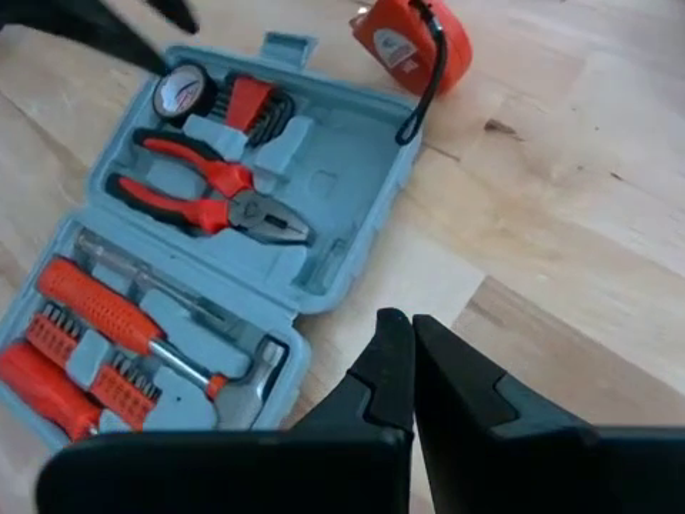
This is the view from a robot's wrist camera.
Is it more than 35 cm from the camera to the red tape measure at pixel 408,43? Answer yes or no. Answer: no
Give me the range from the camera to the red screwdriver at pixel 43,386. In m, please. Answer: 0.281 m from the camera.
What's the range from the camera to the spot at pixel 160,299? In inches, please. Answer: 10.8 in from the camera.
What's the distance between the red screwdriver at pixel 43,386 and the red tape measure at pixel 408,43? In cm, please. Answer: Approximately 27.8 cm.
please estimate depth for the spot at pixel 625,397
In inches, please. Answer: 7.3 in or so.
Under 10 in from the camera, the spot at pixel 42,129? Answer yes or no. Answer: no
